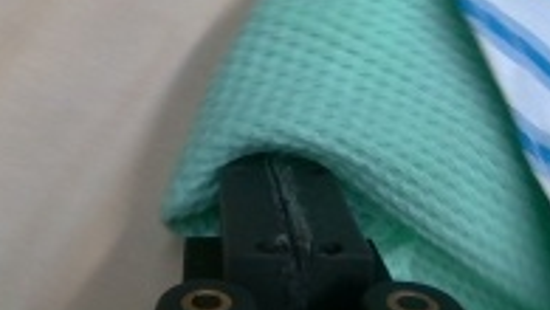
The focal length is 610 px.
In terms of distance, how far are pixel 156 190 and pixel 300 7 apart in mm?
43

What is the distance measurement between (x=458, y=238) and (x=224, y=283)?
0.042 metres

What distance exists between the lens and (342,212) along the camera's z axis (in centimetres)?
8.5

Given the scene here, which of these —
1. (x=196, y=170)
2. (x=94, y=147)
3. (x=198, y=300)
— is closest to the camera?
(x=198, y=300)

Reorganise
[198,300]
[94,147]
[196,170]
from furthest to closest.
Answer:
[94,147] → [196,170] → [198,300]

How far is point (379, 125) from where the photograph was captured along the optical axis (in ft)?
0.320

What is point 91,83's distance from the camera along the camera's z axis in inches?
4.65

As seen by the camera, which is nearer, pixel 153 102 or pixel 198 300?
pixel 198 300

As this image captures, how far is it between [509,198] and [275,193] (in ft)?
0.127

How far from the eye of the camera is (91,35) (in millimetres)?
121

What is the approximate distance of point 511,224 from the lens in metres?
0.100

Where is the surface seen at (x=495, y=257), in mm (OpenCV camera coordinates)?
(34, 16, 99)

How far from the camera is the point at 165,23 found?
12.4 cm

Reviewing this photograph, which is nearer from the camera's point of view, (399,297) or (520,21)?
(399,297)

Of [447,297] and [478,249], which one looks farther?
[478,249]

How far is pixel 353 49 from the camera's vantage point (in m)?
0.100

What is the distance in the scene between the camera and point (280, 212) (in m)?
0.085

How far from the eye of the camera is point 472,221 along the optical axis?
9.8cm

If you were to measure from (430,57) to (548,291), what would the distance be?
0.137ft

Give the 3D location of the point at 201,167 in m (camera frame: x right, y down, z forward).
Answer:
(-0.012, 0.002, 0.095)

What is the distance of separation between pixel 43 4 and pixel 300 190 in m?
0.069

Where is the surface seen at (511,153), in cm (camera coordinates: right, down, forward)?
(3.8, 0.0, 10.3)
